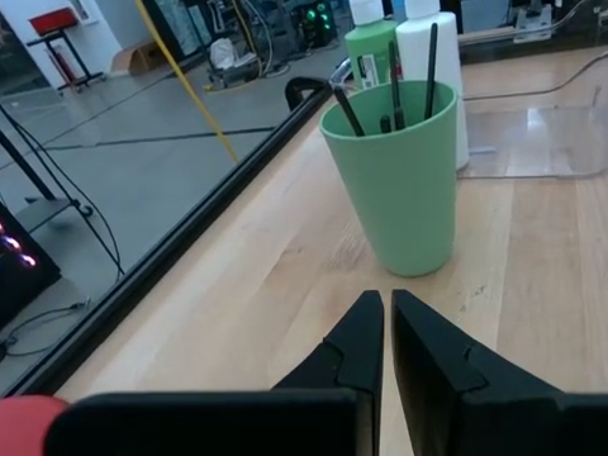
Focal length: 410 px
Rotate this image 180 degrees: would the white cap at column 367, row 18 then appear lower than the cup?
yes

If the image were displayed upside down on a monitor, which of the white bottle at column 449, row 67 or the cup would a viewer see further up the screen?
the cup

